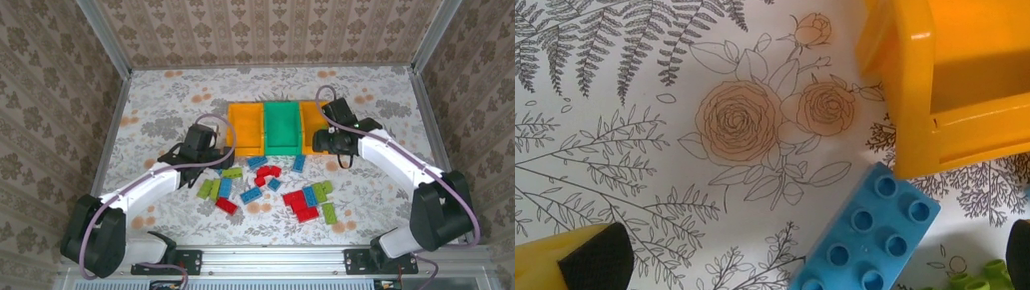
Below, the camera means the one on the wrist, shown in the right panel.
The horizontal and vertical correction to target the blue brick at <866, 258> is 2.0 cm to the right and 5.1 cm down.
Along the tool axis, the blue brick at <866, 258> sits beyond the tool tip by 4.0 cm.
